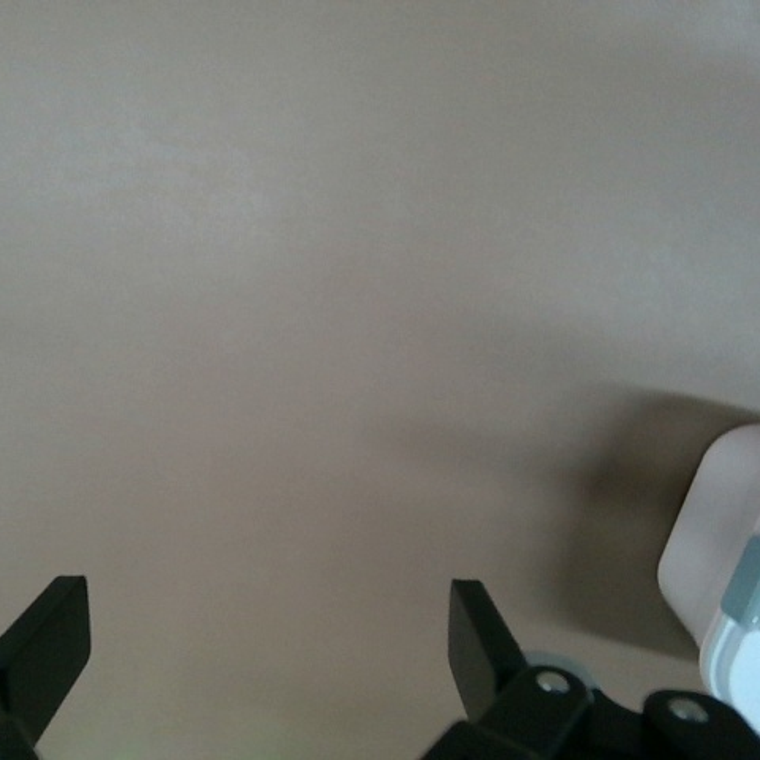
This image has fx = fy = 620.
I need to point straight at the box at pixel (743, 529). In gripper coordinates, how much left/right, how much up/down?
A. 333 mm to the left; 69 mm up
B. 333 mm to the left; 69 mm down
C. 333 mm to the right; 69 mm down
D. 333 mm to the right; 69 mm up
C.

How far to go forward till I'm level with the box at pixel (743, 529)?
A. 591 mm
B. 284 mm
B.

